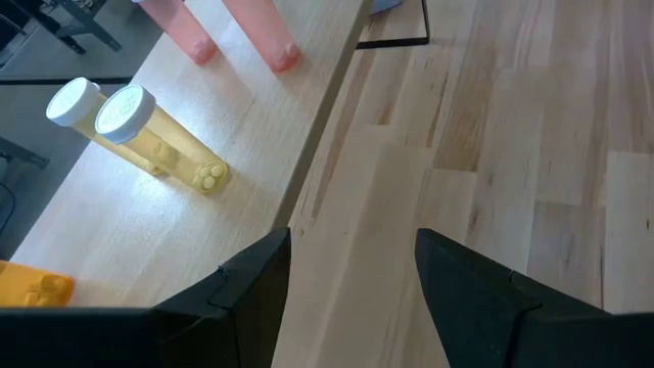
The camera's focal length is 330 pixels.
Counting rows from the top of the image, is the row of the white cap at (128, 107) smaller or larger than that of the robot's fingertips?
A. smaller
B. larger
A
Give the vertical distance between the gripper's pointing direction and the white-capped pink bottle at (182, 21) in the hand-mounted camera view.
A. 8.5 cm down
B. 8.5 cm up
B
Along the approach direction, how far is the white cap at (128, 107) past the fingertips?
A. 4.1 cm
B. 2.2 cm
A
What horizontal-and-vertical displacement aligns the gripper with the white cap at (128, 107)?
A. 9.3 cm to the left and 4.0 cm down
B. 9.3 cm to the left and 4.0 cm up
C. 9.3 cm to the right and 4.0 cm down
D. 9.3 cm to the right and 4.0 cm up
B
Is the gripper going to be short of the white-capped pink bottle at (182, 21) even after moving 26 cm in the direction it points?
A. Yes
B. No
B
